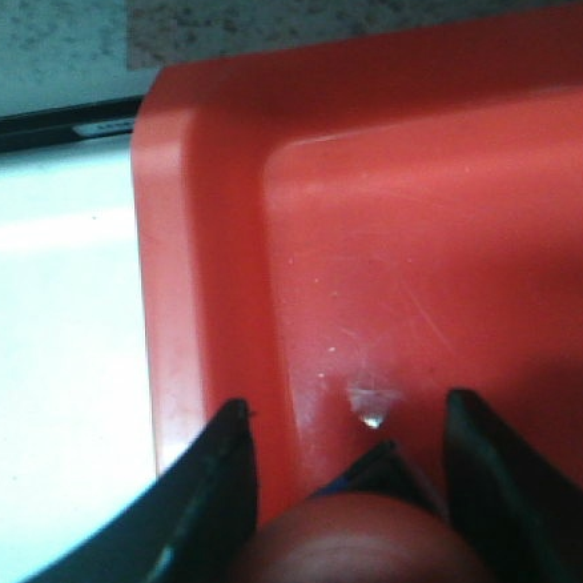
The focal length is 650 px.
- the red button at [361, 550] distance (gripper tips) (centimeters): 3.1
